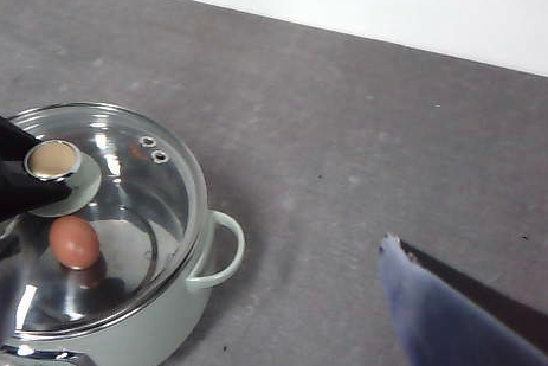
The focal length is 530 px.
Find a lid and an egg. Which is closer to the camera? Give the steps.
Lid: pixel (144, 212), depth ~ 55.3 cm
Egg: pixel (73, 242), depth ~ 47.2 cm
Comparison: 47.2 < 55.3
Answer: egg
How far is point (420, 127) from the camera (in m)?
0.70
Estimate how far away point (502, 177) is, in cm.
63.9
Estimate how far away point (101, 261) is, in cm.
53.0
